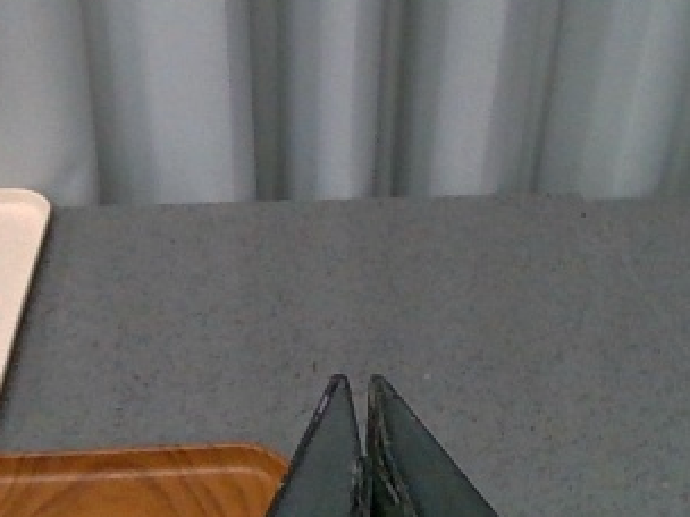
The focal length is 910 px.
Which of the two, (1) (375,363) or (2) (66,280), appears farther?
(2) (66,280)

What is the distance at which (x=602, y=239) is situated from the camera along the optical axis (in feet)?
2.22

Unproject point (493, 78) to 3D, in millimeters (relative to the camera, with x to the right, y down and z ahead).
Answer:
(109, -134, 673)

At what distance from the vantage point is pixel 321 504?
8.0cm

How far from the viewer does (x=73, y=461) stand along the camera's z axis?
1.514 ft

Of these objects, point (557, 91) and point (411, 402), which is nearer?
point (411, 402)

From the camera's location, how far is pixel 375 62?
26.03 inches

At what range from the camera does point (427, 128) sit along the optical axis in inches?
28.01

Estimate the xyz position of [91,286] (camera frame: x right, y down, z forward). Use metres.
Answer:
(-0.172, 0.019, 0.606)

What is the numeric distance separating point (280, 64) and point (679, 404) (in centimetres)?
35.7

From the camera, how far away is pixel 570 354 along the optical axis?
564 mm

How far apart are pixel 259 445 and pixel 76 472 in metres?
0.10

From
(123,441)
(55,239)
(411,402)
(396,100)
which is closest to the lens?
(123,441)

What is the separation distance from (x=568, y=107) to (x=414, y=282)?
0.21 meters

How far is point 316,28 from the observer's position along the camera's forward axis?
0.65 m

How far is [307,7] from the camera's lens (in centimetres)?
64.5

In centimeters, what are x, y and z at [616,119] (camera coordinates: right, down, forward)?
(20.7, -10.8, 71.1)

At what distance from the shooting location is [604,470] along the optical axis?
0.49 metres

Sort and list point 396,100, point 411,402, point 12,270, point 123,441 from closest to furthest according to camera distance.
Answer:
point 123,441
point 411,402
point 12,270
point 396,100

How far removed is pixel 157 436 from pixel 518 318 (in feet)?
0.79

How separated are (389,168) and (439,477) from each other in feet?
2.15

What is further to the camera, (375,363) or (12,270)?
(12,270)

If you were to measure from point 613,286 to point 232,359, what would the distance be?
263 mm
